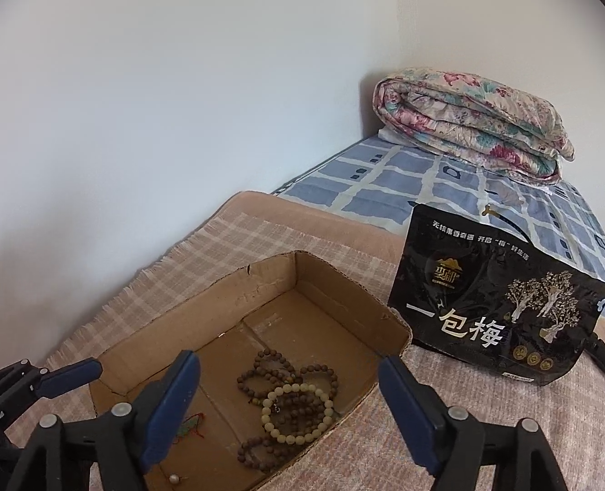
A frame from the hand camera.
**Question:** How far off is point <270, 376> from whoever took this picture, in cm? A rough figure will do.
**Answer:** Depth: 24 cm.

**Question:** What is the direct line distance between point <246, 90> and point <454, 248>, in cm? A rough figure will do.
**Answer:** Approximately 45 cm.

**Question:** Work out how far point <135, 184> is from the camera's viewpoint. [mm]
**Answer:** The depth is 344 mm.

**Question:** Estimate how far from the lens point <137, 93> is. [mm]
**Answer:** I'd estimate 292 mm.

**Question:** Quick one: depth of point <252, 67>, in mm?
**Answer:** 454 mm or so.

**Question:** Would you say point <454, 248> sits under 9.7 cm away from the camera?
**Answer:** No

